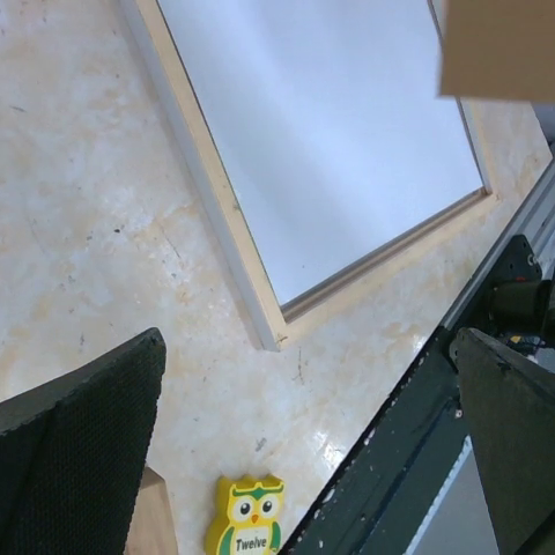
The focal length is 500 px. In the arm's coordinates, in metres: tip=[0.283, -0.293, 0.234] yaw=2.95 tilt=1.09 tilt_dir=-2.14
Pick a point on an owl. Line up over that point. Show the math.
Owl: pixel (243, 532)
Going straight down, the gripper lands at: (115, 333)
Gap right in the image ≈ 0.093 m
Gap up in the image ≈ -0.143 m
Image right, in the arm's axes = (cos(yaw), sin(yaw)) = (cos(2.95), sin(2.95)) = (-0.982, 0.190)
Image up, in the arm's axes = (-sin(yaw), cos(yaw)) = (-0.190, -0.982)
Move = gap right × image right + gap up × image up = 0.093 × (-0.982, 0.190) + (-0.143) × (-0.190, -0.982) = (-0.064, 0.158) m
Goal = tip + move = (0.283, -0.293) + (-0.064, 0.158) = (0.219, -0.135) m
Length of the move = √((-0.064)² + 0.158²) = 0.170 m
Lined up before moving (within 0.02 m)? 0.170 ≥ 0.02, so no
